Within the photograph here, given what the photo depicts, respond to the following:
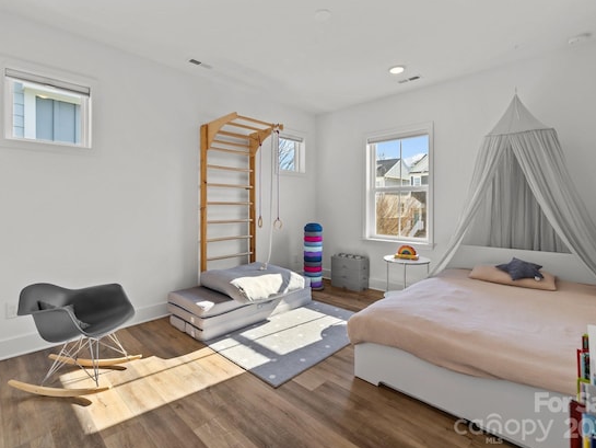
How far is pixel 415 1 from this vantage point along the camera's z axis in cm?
234

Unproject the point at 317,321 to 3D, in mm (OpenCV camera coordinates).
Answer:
(204, 1014, 3326)

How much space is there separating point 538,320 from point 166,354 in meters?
2.72

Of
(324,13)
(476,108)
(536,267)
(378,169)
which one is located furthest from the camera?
(378,169)

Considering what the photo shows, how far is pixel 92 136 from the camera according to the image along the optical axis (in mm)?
2902

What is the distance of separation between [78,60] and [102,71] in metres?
0.19

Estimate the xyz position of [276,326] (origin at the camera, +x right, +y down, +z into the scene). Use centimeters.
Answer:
(-22, 102, 317)

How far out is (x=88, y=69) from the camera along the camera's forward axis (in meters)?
2.88

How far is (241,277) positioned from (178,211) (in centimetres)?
104

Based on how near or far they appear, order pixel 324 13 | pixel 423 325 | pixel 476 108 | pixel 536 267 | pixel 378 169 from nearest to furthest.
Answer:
pixel 423 325 < pixel 324 13 < pixel 536 267 < pixel 476 108 < pixel 378 169

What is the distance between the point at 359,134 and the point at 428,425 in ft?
12.6

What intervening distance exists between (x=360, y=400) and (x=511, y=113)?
291cm

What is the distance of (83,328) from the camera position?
86.9 inches

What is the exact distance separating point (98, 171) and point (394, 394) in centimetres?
306

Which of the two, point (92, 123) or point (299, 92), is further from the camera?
point (299, 92)

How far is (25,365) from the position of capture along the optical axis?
2.41m

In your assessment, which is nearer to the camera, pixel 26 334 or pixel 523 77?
pixel 26 334

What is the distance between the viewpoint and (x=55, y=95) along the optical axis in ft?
9.23

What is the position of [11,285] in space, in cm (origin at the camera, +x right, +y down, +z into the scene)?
(-228, 49, 254)

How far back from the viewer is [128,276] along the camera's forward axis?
3180 millimetres

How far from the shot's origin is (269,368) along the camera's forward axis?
2.38 meters

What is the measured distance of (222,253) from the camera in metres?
3.97
